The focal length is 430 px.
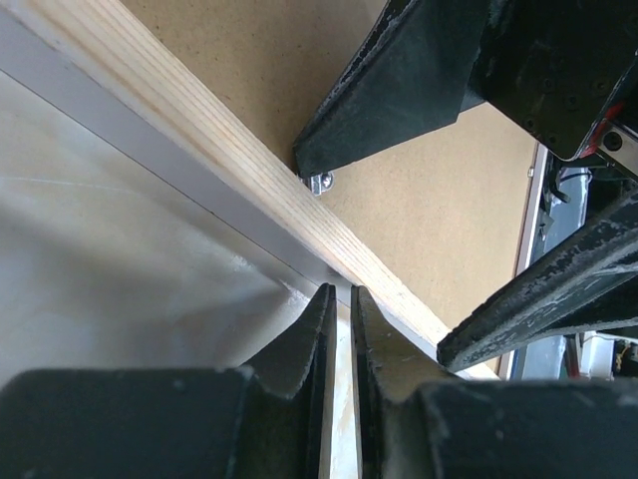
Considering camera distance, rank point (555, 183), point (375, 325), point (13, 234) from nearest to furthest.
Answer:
1. point (13, 234)
2. point (375, 325)
3. point (555, 183)

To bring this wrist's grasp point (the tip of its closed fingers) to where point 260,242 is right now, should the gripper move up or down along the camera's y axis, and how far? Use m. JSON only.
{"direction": "up", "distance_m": 0.018}

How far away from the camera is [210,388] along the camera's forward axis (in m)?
0.040

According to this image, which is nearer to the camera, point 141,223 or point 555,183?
point 141,223

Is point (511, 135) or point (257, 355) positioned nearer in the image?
point (257, 355)

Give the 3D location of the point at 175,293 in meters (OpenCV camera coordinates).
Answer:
(-0.036, 0.014, 0.110)

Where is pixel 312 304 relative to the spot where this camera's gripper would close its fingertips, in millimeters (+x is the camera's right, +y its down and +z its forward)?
(-10, -1, -31)

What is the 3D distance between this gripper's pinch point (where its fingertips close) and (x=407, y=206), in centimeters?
7.2

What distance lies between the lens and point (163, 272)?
107 mm

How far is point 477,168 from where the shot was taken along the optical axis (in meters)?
0.286

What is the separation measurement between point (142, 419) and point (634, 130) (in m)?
0.146

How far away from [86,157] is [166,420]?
6.9cm

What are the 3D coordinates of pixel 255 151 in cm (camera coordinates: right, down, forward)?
(-1.5, -2.1, 10.2)

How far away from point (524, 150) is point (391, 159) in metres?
0.274

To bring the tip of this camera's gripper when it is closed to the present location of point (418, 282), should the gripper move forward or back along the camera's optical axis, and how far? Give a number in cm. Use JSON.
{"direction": "forward", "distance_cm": 7.1}

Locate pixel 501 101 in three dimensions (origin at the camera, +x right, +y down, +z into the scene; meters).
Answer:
(0.064, -0.048, 0.146)

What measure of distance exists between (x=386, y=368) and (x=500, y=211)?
30.5 centimetres

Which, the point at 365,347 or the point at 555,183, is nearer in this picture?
the point at 365,347

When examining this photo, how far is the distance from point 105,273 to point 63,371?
66 millimetres

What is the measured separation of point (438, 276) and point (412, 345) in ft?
0.518

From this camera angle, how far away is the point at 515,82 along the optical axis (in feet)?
0.454

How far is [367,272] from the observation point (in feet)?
0.485

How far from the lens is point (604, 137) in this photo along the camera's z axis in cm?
12.8

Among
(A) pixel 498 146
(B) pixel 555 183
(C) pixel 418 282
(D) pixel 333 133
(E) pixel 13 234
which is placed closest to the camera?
(E) pixel 13 234

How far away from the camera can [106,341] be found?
0.097 m

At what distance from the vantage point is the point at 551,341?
71.1 cm

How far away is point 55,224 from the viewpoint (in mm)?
86
